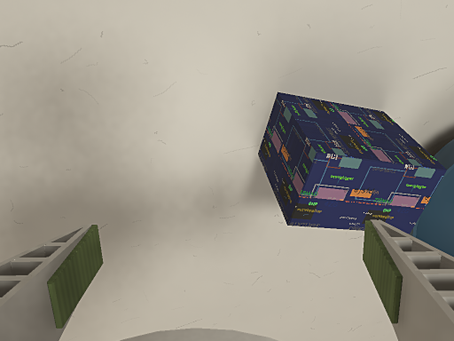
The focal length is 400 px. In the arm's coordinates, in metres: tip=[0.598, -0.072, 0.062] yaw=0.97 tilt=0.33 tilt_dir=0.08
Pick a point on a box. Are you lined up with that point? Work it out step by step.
Box: at (345, 166)
Spot straight below the gripper: (194, 81)
Offset right in the picture ≈ 0.079 m
Offset up in the picture ≈ -0.026 m
Picture right, in the arm's axes = (cos(yaw), sin(yaw)) = (cos(0.97), sin(0.97)) = (0.565, 0.825)
Picture up, in the arm's axes = (-sin(yaw), cos(yaw)) = (-0.825, 0.565)
Move = offset right × picture right + offset up × picture up = 0.079 × (0.565, 0.825) + (-0.026) × (-0.825, 0.565) = (0.066, 0.050) m
New position = tip + move = (0.598, -0.072) + (0.066, 0.050) = (0.664, -0.022) m
Length of the move = √(0.066² + 0.050²) = 0.083 m
Lined up (within 0.02 m)? 0.083 ≥ 0.02, so no
